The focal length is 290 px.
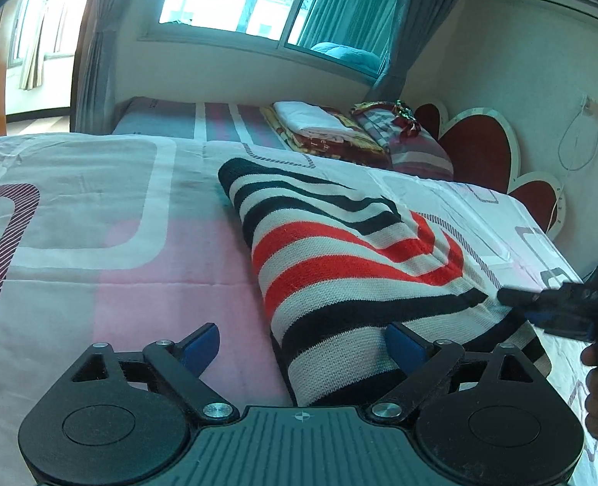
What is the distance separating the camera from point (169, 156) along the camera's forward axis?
0.310m

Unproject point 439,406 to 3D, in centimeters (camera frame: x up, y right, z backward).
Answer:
(-4.2, 3.6, -6.0)

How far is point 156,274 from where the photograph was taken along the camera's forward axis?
0.597 feet

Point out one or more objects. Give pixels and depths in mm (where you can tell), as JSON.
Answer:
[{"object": "bed", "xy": [109, 269], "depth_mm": 168}, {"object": "sweater", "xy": [352, 269], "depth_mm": 172}, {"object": "window", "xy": [241, 10]}]

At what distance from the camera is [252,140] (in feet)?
4.047

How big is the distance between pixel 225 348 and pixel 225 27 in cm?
191.4

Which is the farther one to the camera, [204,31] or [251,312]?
[204,31]

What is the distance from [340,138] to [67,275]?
1.253 m

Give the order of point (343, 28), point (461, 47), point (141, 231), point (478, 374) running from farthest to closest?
1. point (343, 28)
2. point (461, 47)
3. point (141, 231)
4. point (478, 374)

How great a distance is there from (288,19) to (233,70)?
1.615 ft

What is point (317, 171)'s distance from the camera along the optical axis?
0.402 meters

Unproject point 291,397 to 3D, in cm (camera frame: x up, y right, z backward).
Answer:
(-8.7, -0.5, -14.7)

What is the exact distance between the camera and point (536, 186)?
3.837 feet

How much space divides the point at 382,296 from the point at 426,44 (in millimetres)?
2258

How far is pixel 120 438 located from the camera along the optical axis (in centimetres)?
4.7

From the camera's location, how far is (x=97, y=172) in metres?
0.243

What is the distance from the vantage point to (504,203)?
0.659m

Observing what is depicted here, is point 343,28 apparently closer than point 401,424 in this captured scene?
No
